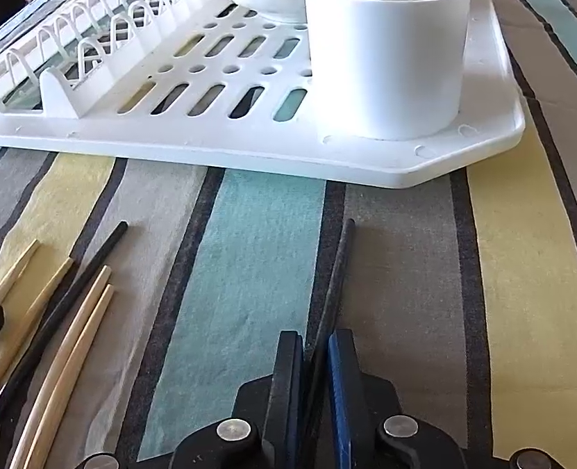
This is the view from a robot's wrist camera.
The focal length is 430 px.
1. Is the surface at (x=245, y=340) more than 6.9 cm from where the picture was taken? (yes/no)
Yes
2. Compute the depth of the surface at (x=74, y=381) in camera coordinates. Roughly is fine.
~13 cm
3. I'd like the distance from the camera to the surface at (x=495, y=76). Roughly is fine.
~19 cm
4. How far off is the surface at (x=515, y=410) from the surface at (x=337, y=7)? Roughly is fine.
~14 cm
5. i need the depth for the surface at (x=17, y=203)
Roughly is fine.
~19 cm
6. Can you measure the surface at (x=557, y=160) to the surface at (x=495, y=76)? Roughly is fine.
~5 cm
